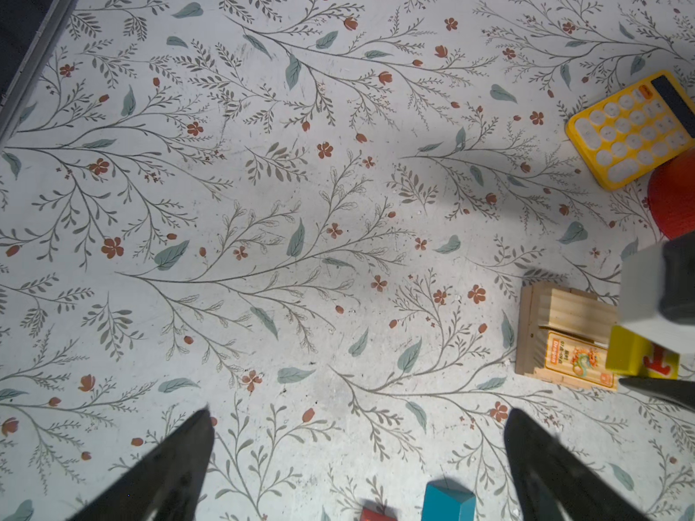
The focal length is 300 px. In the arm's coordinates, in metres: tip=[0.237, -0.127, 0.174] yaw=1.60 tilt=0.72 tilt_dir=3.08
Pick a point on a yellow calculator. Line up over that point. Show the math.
Yellow calculator: at (647, 122)
Where the gripper would land: (339, 373)
Offset right in the image ≈ 0.328 m
Offset up in the image ≈ 0.235 m
Image right, in the arm's axes = (cos(yaw), sin(yaw)) = (cos(1.60), sin(1.60)) = (-0.029, 1.000)
Image up, in the arm's axes = (-sin(yaw), cos(yaw)) = (-1.000, -0.029)
Move = offset right × image right + offset up × image up = 0.328 × (-0.029, 1.000) + 0.235 × (-1.000, -0.029) = (-0.245, 0.321) m
Goal = tip + move = (0.237, -0.127) + (-0.245, 0.321) = (-0.008, 0.194) m
Length of the move = √((-0.245)² + 0.321²) = 0.404 m
Lined up already (within 0.02 m)? 0.404 ≥ 0.02, so no
